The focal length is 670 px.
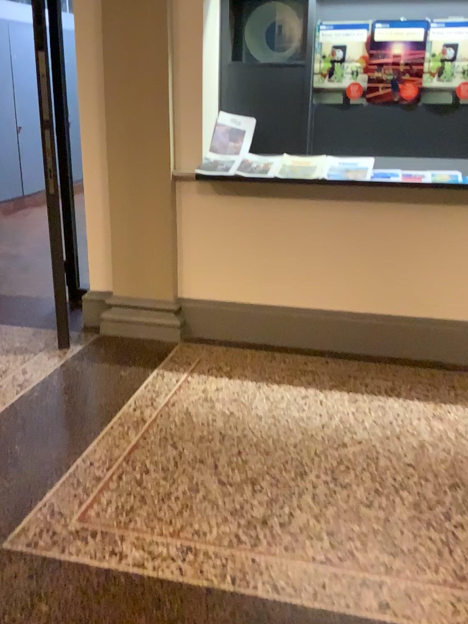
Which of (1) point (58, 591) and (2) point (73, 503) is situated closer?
(1) point (58, 591)

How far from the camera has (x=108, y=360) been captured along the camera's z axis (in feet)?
11.9

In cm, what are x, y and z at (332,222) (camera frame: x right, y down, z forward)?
(55, -50, 375)

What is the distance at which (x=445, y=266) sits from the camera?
366 centimetres

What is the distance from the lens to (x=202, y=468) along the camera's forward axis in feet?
8.59

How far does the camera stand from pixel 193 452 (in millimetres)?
2727

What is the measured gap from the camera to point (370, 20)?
12.1 feet

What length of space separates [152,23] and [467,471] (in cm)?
270

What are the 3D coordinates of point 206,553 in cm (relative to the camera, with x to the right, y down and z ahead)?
(-9, 78, 215)

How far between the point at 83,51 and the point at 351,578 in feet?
10.1

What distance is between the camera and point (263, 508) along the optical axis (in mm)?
2371

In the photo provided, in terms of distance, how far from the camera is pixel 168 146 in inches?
149

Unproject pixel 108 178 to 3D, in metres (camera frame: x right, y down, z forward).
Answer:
(-0.72, -0.77, 3.86)

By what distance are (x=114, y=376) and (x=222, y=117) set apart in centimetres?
165

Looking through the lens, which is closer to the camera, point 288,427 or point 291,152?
point 288,427

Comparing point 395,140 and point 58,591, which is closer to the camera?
point 58,591

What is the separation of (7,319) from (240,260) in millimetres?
1521

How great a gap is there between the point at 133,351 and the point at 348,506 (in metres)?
1.76

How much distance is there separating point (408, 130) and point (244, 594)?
2776 millimetres

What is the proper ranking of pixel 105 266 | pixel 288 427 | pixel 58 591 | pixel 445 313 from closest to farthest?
1. pixel 58 591
2. pixel 288 427
3. pixel 445 313
4. pixel 105 266

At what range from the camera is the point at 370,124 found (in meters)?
3.85

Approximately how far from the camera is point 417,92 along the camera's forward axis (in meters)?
3.73

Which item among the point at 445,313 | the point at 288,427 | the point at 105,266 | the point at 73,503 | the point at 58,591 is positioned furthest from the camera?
the point at 105,266
